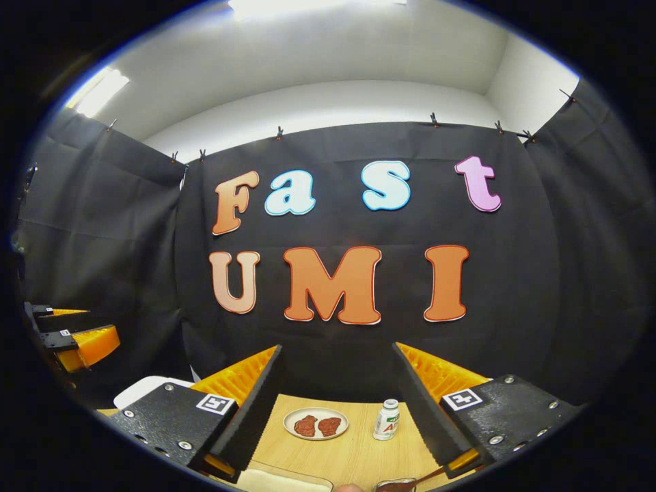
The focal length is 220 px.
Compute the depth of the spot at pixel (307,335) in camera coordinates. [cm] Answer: Around 74.0 cm
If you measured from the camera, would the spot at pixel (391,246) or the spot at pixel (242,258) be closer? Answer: The spot at pixel (391,246)
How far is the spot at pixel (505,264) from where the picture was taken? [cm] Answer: Around 60.7 cm
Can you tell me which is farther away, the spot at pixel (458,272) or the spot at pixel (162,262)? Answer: The spot at pixel (162,262)
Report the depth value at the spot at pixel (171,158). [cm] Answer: Around 97.1 cm
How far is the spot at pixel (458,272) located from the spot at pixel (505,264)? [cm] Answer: Around 20.7 cm
